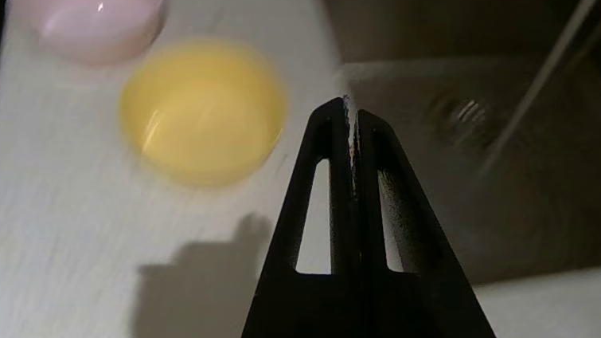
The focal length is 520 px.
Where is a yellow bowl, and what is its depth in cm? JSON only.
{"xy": [203, 101], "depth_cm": 41.6}
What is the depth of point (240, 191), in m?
0.38
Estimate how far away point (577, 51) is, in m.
0.79
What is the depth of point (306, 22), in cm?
47.7
